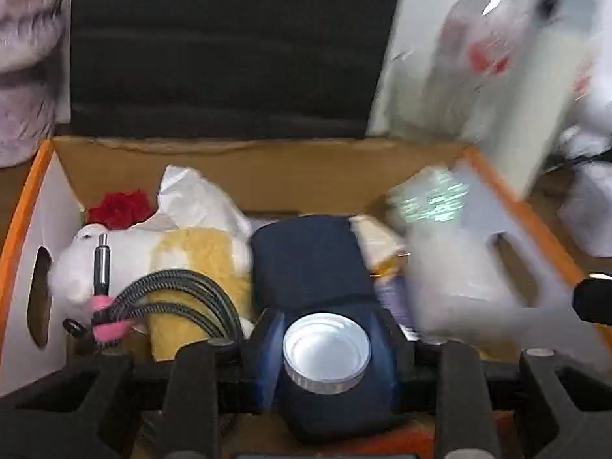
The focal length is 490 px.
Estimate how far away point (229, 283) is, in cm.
24.4
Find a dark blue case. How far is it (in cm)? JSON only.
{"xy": [311, 260], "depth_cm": 27.3}
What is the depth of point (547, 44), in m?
0.370
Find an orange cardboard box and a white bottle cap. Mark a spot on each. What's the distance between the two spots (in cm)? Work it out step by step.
Orange cardboard box: at (8, 247), depth ≈ 20.6 cm
White bottle cap: at (327, 352), depth ≈ 13.0 cm
Offset across the image ≈ 16.2 cm
Depth offset = 20.6 − 13.0 = 7.6 cm
Distance = √(offset across the image² + depth offset²) = √(16.2² + 7.6²) = 17.9 cm
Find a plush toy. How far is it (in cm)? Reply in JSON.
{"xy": [86, 260], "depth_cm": 23.8}
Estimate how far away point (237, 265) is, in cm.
25.4
